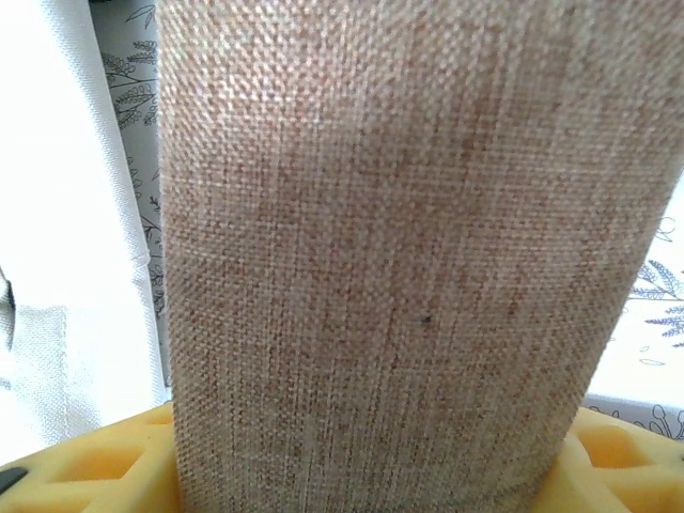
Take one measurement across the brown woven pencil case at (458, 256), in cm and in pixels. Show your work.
Real size: about 6.5 cm
Endpoints: (166, 256), (643, 256)
Size in pixels = 643 - 166 = 477 px
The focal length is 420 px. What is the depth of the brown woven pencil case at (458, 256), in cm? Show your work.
Depth = focal length * real size / size in pixels = 420 * 6.5 / 477 = 5.7 cm
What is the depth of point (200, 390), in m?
0.06
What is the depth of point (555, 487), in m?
0.06
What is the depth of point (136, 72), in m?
0.18
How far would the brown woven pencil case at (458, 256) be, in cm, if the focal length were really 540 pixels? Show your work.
Depth = focal length * real size / size in pixels = 540 * 6.5 / 477 = 7.4 cm
